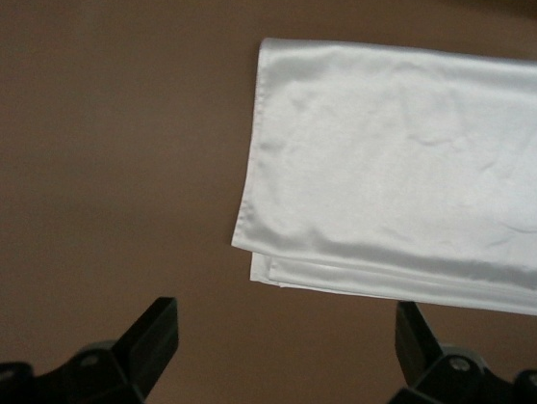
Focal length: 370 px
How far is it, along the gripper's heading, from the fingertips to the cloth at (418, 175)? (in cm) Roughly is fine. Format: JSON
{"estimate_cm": 38}

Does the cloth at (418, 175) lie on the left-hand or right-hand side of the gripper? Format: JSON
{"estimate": "right"}

